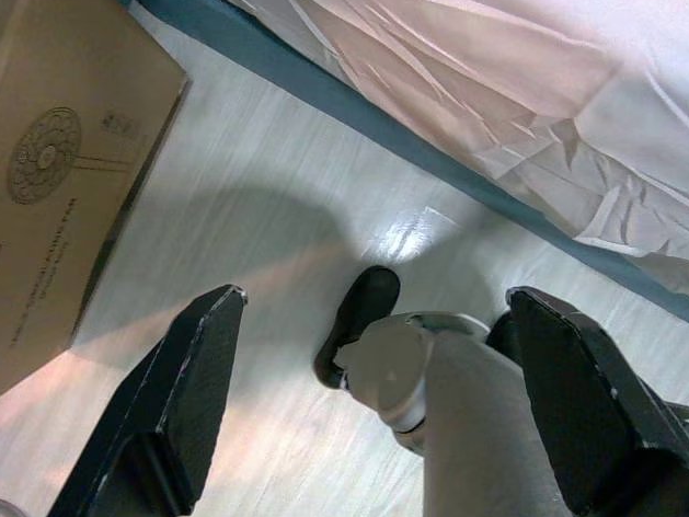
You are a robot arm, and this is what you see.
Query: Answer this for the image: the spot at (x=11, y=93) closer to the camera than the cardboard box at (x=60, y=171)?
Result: yes
